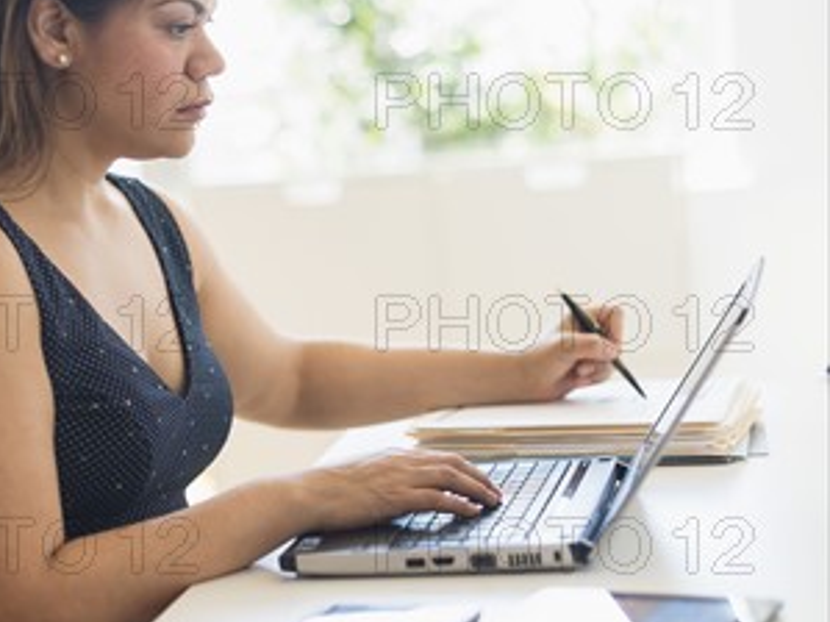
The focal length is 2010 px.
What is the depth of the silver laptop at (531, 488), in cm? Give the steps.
Edges: (280, 564), (762, 276)
Real span ≈ 43.3 cm
Span in pixels = √((762 - 280)² + (564 - 276)²) = 561 px
Distance = focal length × real span / span in pixels = 2010 × 43.3 / 561 = 155.1 cm
